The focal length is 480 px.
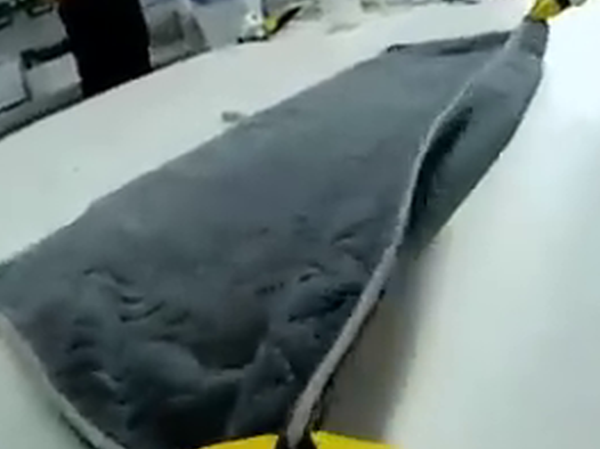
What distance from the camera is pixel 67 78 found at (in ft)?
7.056

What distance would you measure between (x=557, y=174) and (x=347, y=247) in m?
0.160

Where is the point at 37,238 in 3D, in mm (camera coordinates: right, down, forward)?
(-224, 12, 371)

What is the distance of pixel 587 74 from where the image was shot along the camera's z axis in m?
0.501

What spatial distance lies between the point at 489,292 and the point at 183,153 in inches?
14.26

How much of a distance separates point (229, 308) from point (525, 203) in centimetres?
18.4

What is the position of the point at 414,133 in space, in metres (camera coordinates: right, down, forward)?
(0.096, -0.077, 0.396)

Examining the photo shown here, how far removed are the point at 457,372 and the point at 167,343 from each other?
129 millimetres

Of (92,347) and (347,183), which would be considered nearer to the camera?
(92,347)

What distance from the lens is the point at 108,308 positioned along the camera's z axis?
25.0cm

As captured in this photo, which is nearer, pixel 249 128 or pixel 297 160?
pixel 297 160

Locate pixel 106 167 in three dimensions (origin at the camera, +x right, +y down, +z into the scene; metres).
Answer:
(-0.218, -0.064, 0.512)

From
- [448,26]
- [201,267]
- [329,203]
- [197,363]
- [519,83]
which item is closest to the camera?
[197,363]

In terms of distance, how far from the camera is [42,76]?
6.716ft

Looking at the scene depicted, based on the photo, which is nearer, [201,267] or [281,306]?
[281,306]

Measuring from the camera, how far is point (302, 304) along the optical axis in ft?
0.727

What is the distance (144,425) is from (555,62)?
64.2 cm

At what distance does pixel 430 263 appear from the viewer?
0.784 feet

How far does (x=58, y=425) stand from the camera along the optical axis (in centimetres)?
18.1

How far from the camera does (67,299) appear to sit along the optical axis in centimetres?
26.5

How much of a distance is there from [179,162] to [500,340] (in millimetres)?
353

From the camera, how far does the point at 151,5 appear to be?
2.961 meters

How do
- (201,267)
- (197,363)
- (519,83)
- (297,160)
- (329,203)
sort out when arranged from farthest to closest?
(519,83) > (297,160) > (329,203) > (201,267) > (197,363)
